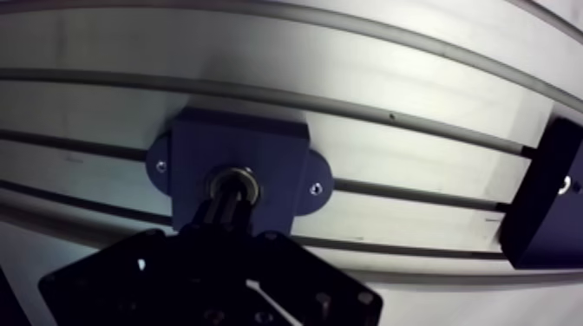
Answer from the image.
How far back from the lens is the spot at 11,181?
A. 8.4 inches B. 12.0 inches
A
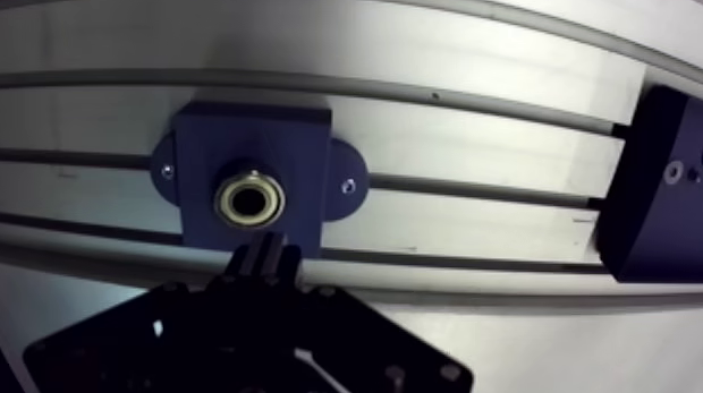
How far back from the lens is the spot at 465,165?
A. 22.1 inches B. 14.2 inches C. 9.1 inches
C
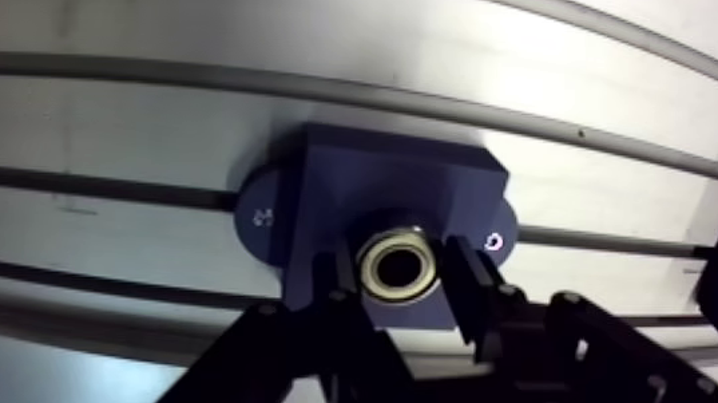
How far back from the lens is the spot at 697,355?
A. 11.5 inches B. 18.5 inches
A
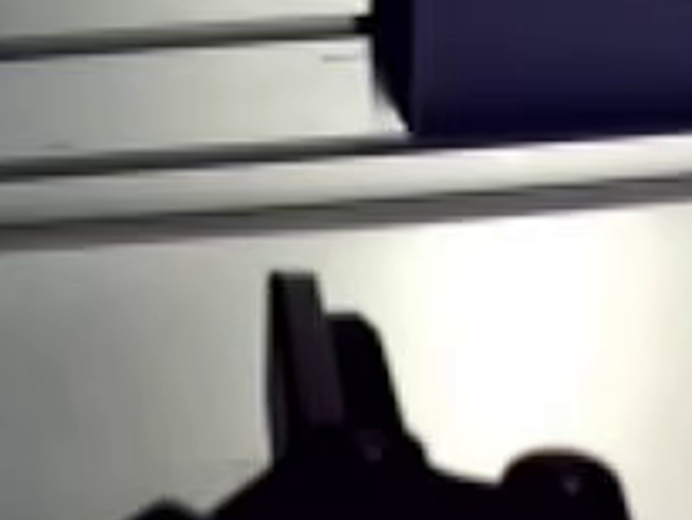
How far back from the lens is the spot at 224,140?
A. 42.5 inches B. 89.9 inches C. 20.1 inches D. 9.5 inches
C
